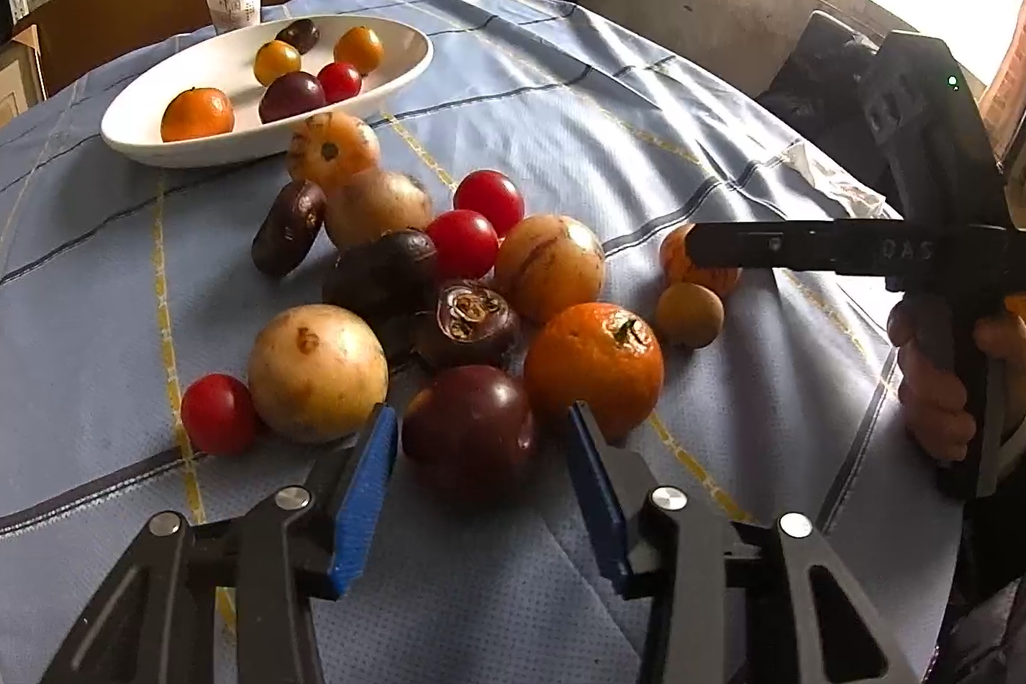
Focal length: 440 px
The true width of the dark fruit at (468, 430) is four centimetres.
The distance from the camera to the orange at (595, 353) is thirteen centimetres.
